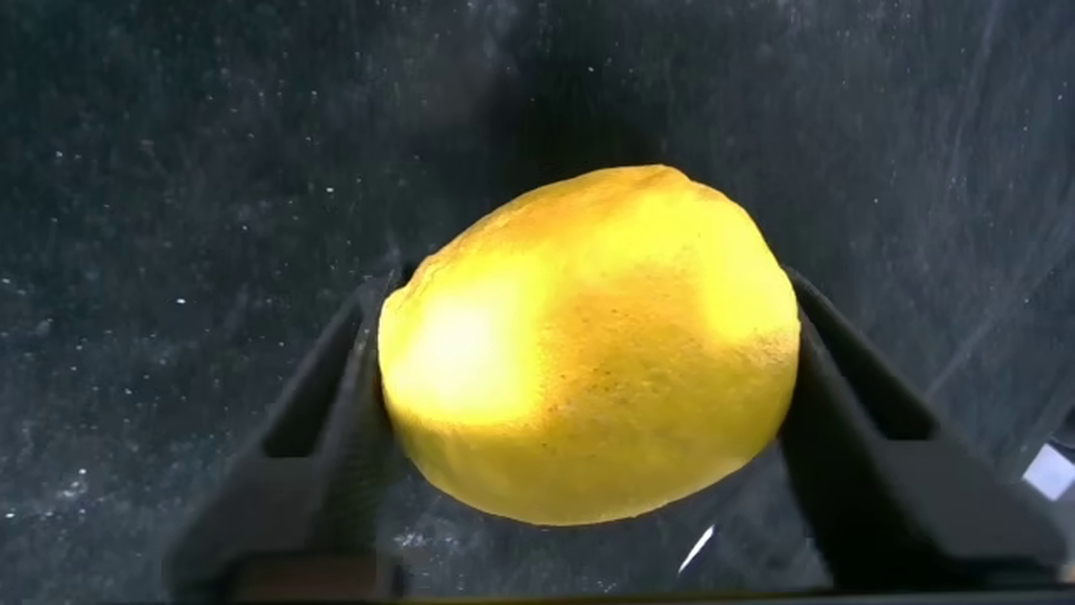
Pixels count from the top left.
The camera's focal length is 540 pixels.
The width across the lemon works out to 7 cm.
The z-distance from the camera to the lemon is 7 cm.
